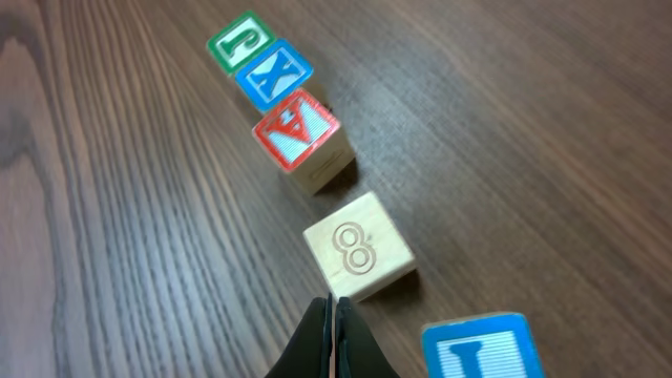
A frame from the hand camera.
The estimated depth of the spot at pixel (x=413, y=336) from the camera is 13.2 centimeters.
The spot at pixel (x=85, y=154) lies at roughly 21.3 centimeters from the camera.
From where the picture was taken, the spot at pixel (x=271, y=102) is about 14.9 centimeters away.
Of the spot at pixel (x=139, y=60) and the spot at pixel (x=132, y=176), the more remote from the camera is the spot at pixel (x=139, y=60).
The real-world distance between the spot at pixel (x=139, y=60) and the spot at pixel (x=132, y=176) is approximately 8.7 centimeters.
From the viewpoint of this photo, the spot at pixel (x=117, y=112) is 21.8 centimeters away.
